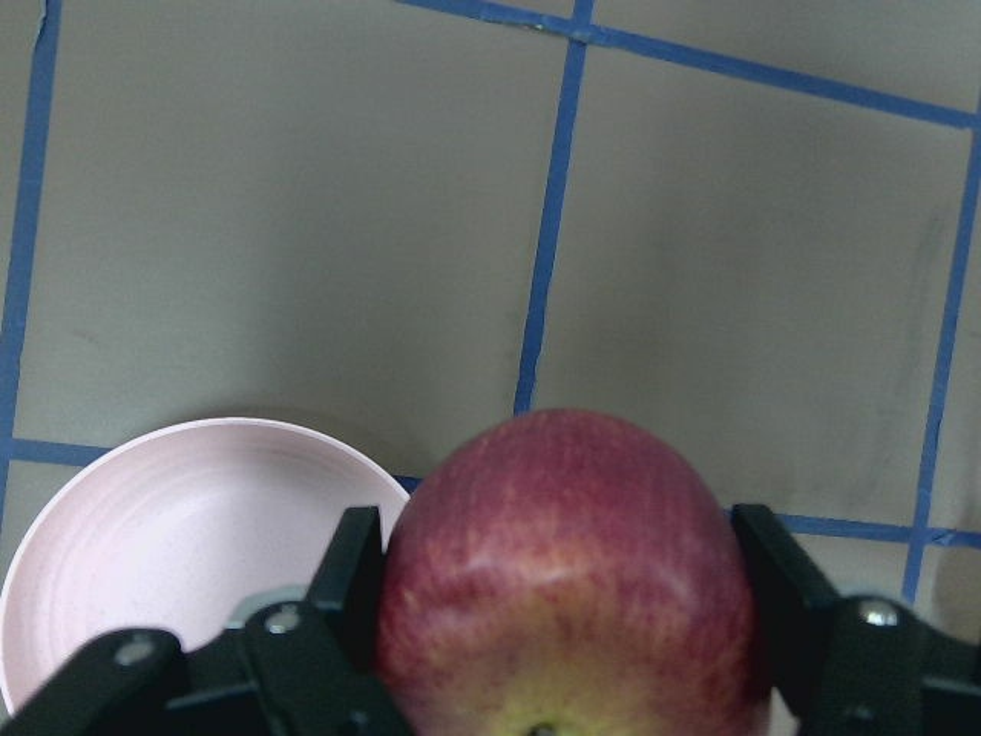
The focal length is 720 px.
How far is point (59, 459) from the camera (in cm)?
33.4
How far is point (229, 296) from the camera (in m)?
0.342
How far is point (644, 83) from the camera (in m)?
0.369
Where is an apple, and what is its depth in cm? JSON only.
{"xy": [567, 597], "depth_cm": 11.4}
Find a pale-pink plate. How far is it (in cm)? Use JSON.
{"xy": [203, 514], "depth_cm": 34.2}
